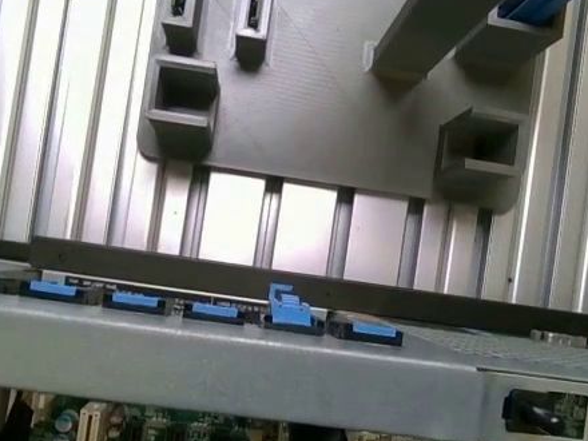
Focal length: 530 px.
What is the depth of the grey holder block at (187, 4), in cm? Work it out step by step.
Physical span ≈ 2.0 cm
Endpoints: (163, 1), (202, 6)
Span in the image = sqrt((202 - 163)^2 + (6 - 1)^2) = 39 px
Distance from the camera = focal length * physical span / span in the image = 530 * 2.0 / 39 = 27.2 cm
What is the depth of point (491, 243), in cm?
29.4
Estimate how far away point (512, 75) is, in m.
0.288
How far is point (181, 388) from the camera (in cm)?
10.9
